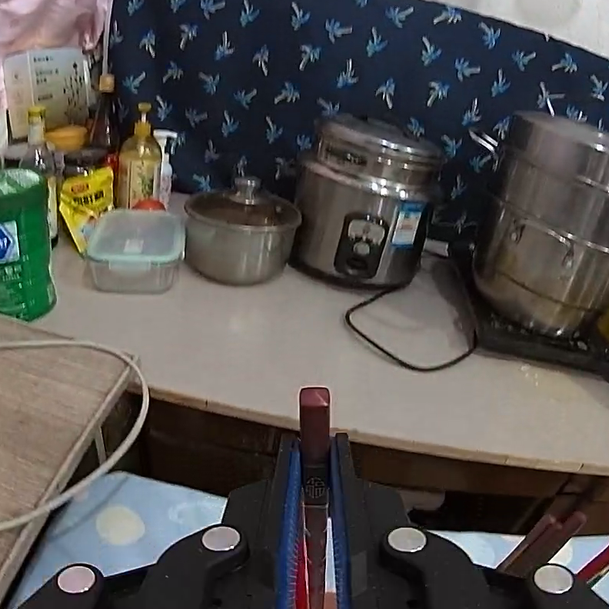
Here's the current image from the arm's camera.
What's the small pot at [237, 232]'s width? (Unit: inches) Round it.
7

What's nearer the camera in this picture, the small pot at [237, 232] or the green canister at [7, 204]?
green canister

